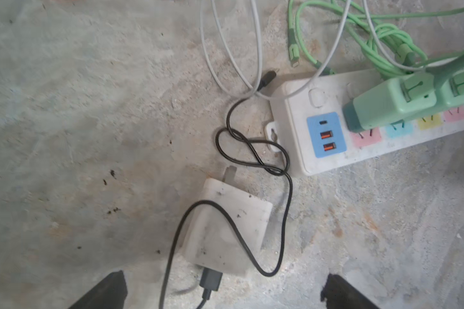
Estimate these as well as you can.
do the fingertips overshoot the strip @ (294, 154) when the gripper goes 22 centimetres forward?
yep
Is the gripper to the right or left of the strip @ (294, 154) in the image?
left
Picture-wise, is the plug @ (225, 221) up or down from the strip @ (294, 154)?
down
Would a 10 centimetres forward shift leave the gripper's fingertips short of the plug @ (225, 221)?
nope
